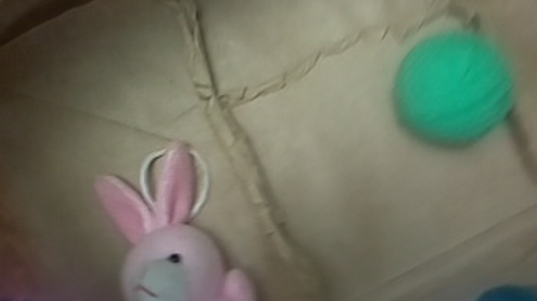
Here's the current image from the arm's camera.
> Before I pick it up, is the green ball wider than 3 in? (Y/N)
N
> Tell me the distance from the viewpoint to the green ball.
I'd say 7 in.
